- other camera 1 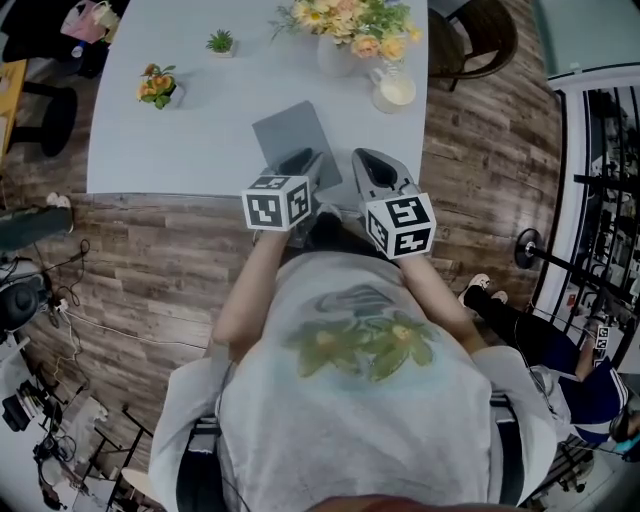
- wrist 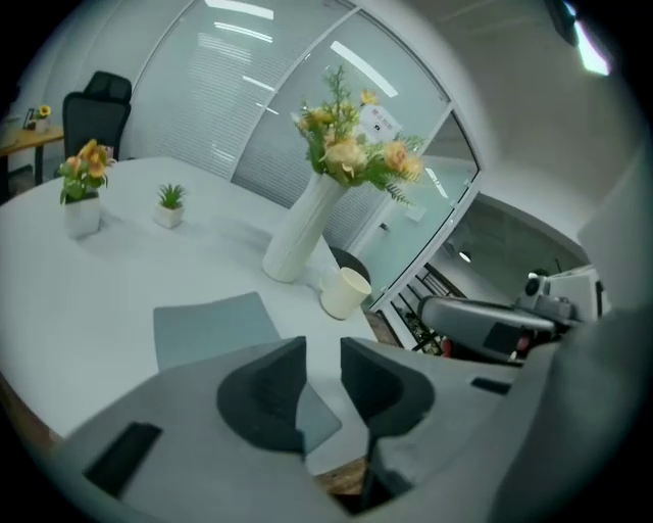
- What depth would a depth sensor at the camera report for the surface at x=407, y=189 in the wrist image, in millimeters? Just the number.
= 1981
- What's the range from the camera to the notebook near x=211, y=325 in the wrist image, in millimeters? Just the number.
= 167
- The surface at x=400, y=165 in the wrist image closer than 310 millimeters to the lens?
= Yes.
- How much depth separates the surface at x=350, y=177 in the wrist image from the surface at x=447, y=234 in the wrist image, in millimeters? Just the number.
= 1294
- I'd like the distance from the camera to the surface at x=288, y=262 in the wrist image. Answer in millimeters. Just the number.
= 307
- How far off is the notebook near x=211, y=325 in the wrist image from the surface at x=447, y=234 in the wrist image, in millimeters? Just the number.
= 2114
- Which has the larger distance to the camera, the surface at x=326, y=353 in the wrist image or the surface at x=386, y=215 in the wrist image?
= surface at x=386, y=215 in the wrist image
